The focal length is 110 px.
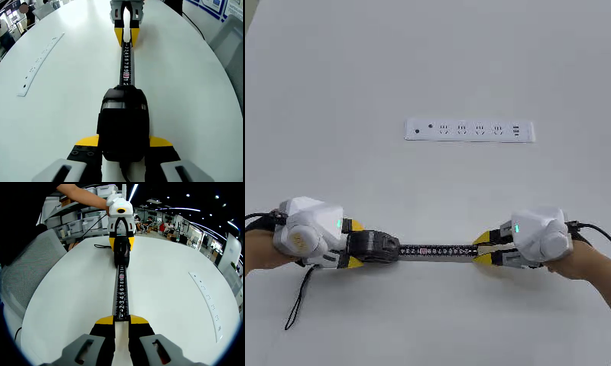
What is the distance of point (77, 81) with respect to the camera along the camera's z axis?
21.3cm

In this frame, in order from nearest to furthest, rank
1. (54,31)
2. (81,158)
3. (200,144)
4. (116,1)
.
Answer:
(81,158), (200,144), (116,1), (54,31)

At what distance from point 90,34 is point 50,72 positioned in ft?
0.605

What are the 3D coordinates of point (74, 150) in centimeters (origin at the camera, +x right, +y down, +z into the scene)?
(-4.1, 5.2, 7.9)

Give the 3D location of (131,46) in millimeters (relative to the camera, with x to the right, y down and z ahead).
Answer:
(24, -109, 247)

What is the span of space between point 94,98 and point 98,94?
0.45 inches

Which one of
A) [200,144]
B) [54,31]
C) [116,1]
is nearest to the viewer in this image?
[200,144]

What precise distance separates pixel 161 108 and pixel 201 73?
0.491 feet

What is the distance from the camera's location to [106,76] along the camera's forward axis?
215mm

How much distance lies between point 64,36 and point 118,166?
17.22 inches

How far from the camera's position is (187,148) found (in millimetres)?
131

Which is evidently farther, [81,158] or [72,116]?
[72,116]

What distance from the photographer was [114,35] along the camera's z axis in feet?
0.990

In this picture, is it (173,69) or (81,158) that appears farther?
(173,69)

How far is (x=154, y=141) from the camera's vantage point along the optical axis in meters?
0.095

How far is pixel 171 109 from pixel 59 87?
224mm

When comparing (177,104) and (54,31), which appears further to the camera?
(54,31)

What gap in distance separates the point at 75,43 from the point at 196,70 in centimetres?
35.0

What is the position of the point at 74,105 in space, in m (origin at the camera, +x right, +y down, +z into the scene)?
(-0.085, 0.027, 0.184)

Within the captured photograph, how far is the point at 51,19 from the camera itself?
563 millimetres

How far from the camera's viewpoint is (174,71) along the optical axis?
0.705 feet

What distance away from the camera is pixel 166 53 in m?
0.250

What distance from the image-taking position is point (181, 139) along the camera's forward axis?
142 mm
